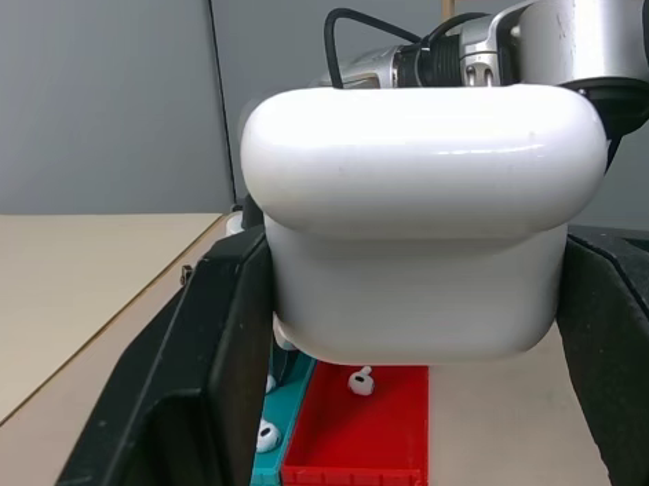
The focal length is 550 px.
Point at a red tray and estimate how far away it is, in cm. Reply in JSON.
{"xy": [378, 479], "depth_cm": 25.4}
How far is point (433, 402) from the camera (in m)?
0.338
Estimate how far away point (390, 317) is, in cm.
9.1
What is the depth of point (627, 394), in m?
0.069
